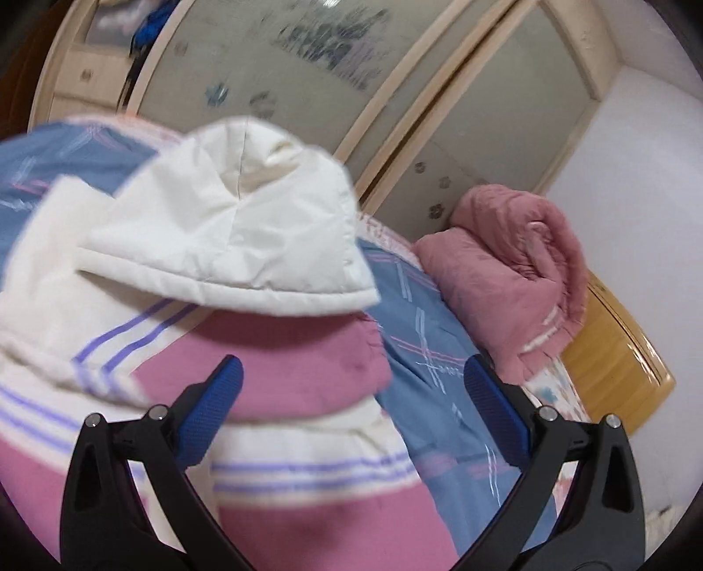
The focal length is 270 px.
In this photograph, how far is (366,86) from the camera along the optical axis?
73.8 centimetres

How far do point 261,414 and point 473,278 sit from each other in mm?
713

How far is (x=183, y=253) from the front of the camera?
16.8 centimetres

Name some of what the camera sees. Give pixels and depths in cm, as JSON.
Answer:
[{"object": "folded pink sleeve", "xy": [299, 365], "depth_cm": 24.3}]

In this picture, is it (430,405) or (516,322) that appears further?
(516,322)

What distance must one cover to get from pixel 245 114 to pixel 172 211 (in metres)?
0.738

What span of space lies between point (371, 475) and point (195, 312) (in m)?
0.237

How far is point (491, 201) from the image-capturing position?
775mm

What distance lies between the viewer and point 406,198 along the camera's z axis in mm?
1069

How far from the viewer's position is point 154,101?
1.840 feet

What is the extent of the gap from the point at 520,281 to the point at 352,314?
0.650 metres

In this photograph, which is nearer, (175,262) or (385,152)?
(175,262)

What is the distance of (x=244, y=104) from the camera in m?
0.687

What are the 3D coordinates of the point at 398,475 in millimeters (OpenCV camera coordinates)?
(52, 216, 236)

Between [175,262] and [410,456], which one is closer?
[175,262]

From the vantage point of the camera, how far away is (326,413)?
23.3 centimetres

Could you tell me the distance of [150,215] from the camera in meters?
0.171

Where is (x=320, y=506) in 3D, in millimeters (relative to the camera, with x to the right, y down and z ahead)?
(-27, 199, 174)
